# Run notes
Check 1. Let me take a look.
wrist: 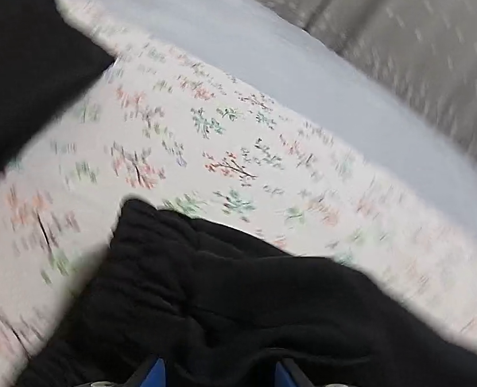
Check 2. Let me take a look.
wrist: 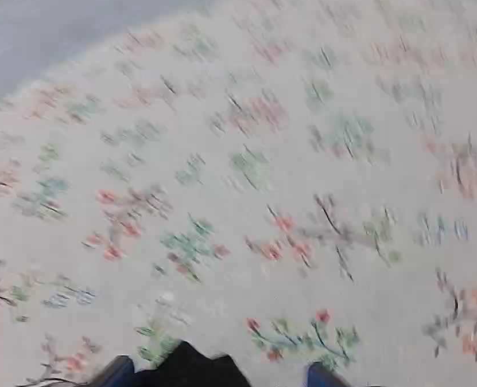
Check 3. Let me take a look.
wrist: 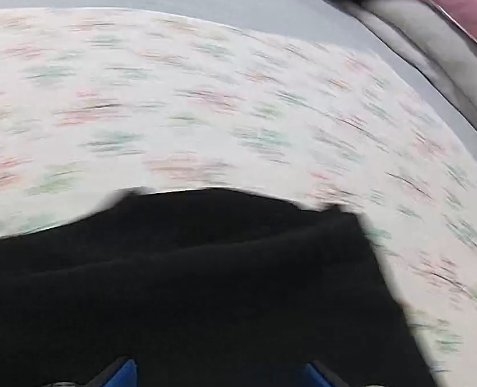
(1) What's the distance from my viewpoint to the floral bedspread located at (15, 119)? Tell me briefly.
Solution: Close to 0.306 meters.
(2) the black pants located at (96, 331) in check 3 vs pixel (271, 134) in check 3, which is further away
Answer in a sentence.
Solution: Pixel (271, 134) in check 3 sits farther back.
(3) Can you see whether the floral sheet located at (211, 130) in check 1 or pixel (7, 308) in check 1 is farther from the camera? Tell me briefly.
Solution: The floral sheet located at (211, 130) in check 1.
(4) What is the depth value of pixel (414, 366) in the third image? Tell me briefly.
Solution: Estimated at 0.220 meters.
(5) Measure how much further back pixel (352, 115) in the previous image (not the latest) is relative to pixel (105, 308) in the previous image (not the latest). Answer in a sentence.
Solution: It's 0.078 meters farther away.
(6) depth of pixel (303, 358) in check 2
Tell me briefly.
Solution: About 0.184 meters from the camera.
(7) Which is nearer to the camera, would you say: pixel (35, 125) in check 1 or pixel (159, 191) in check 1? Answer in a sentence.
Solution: Pixel (35, 125) in check 1 is closer to the camera.
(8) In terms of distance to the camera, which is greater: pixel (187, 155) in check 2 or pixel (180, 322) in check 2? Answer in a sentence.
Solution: My answer is pixel (187, 155) in check 2.
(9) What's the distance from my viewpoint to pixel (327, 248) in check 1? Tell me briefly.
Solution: About 0.430 meters from the camera.
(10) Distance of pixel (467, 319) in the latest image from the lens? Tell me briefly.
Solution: 0.277 meters.
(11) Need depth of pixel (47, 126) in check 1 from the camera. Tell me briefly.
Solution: Roughly 0.342 meters.
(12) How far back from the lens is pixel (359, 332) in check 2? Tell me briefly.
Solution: 0.189 meters, roughly.
